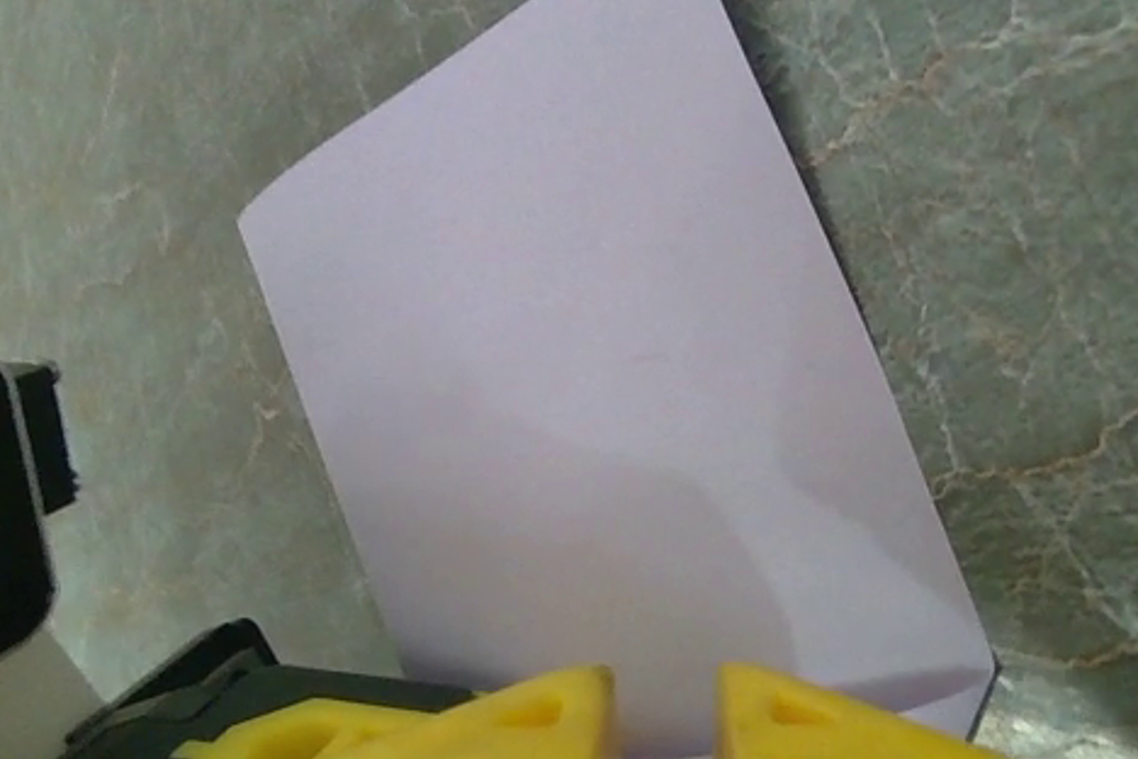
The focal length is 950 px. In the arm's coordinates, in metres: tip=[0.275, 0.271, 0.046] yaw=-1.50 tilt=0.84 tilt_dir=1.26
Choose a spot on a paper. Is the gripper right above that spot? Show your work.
Paper: at (613, 443)
Going straight down, the gripper lands at: (844, 617)
Error right in the image: about -0.038 m
Error up in the image: about 0.015 m
Image right, in the arm's axes = (cos(yaw), sin(yaw)) = (cos(-1.50), sin(-1.50)) = (0.071, -0.997)
Image up, in the arm's axes = (-sin(yaw), cos(yaw)) = (0.997, 0.071)
Move = error right * image right + error up * image up = -0.038 * (0.071, -0.997) + 0.015 * (0.997, 0.071) = (0.012, 0.039) m
New position = tip + move = (0.275, 0.271) + (0.012, 0.039) = (0.287, 0.310) m
Length of the move = sqrt(0.012^2 + 0.039^2) = 0.041 m
Lined up (within 0.02 m)? 0.041 >= 0.02, so no
